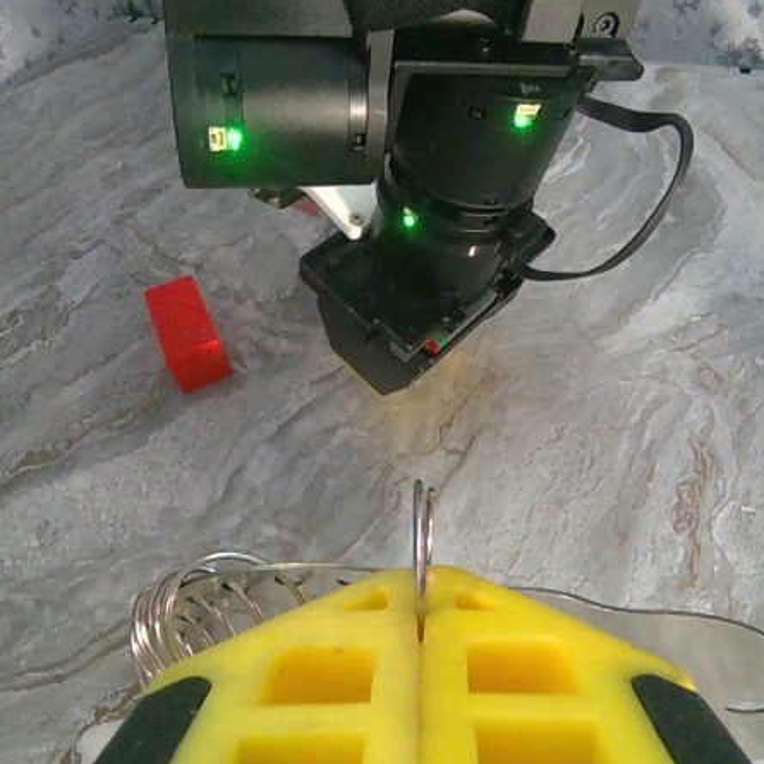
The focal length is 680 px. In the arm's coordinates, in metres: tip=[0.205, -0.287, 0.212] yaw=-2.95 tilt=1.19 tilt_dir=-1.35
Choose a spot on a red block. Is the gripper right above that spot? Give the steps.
Red block: at (186, 335)
Where the gripper would land: below the picture
Gap right in the picture ≈ -0.136 m
Gap up in the picture ≈ 0.214 m
Picture right, in the arm's axes = (cos(yaw), sin(yaw)) = (cos(-2.95), sin(-2.95)) = (-0.982, -0.190)
Picture up, in the arm's axes = (-sin(yaw), cos(yaw)) = (0.190, -0.982)
Move = gap right × picture right + gap up × picture up = -0.136 × (-0.982, -0.190) + 0.214 × (0.190, -0.982) = (0.174, -0.184) m
Target = tip + move = (0.205, -0.287) + (0.174, -0.184) = (0.379, -0.471) m
Length of the move = √(0.174² + (-0.184)²) = 0.253 m
Lined up (within 0.02 m)? 0.253 ≥ 0.02, so no
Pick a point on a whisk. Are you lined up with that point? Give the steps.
Whisk: at (715, 663)
Where the gripper would land: below the picture
Gap right in the picture ≈ 0.101 m
Gap up in the picture ≈ 0.051 m
Picture right, in the arm's axes = (cos(yaw), sin(yaw)) = (cos(-2.95), sin(-2.95)) = (-0.982, -0.190)
Picture up, in the arm's axes = (-sin(yaw), cos(yaw)) = (0.190, -0.982)
Move = gap right × picture right + gap up × picture up = 0.101 × (-0.982, -0.190) + 0.051 × (0.190, -0.982) = (-0.089, -0.069) m
Target = tip + move = (0.205, -0.287) + (-0.089, -0.069) = (0.116, -0.356) m
Length of the move = √((-0.089)² + (-0.069)²) = 0.113 m
Lined up (within 0.02 m)? 0.113 ≥ 0.02, so no
